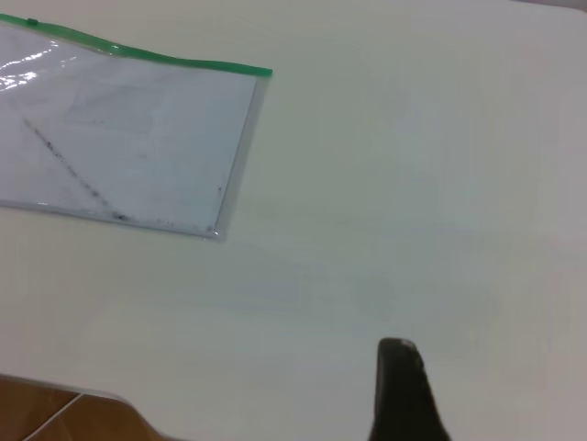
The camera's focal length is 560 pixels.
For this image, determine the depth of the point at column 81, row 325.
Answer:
about 0.502 metres
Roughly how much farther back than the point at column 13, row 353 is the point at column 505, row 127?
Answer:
about 0.128 metres
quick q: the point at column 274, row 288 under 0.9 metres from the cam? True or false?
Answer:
true
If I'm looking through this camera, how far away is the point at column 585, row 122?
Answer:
about 0.620 metres
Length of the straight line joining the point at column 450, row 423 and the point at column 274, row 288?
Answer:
about 0.187 metres
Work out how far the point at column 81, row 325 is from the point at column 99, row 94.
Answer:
about 0.275 metres
